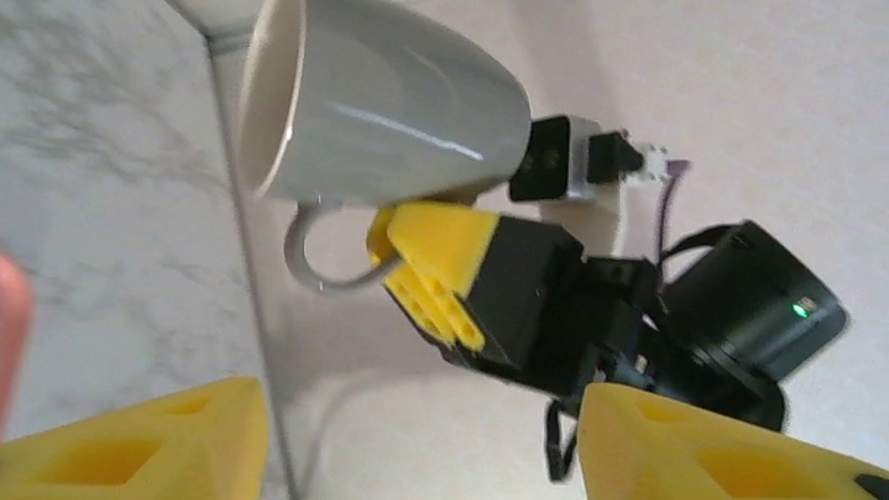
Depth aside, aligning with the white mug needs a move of 0.7 inches left and 0.7 inches up.
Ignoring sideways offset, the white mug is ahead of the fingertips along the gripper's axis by 4.4 inches.
